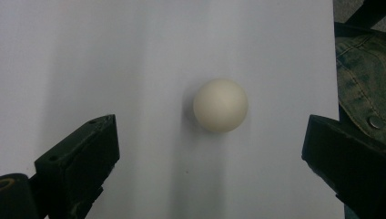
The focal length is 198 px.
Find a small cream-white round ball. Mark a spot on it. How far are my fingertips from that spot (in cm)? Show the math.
Where the fingertips would meet: at (209, 122), depth: about 11.4 cm
Small cream-white round ball: at (220, 106), depth: about 13.1 cm
Forward = object depth - fingertip depth = 13.1 - 11.4 = 1.7 cm
Right of the fingertips: about 0.9 cm
Down from the fingertips: about -1.0 cm
Straight-line distance = sqrt(forward^2 + right^2 + down^2) = sqrt(1.7^2 + 0.9^2 + (-1.0)^2) = 2.2 cm
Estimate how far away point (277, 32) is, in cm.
18.0
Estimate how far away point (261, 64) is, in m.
0.176
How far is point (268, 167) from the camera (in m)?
0.166
